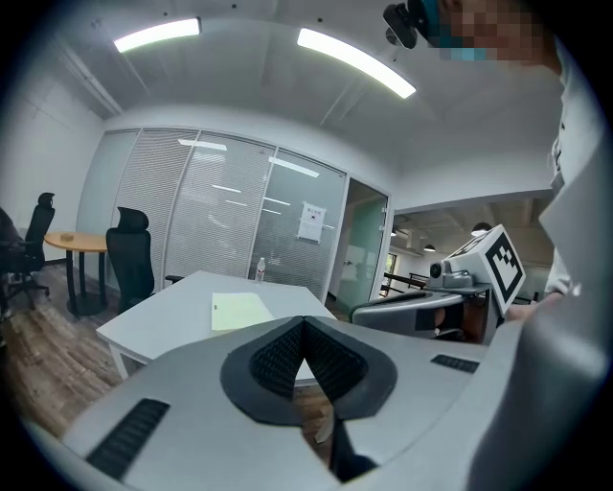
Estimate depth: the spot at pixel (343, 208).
around 2.01 m
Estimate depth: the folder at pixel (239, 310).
around 0.56 m
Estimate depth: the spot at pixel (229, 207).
around 1.57 m
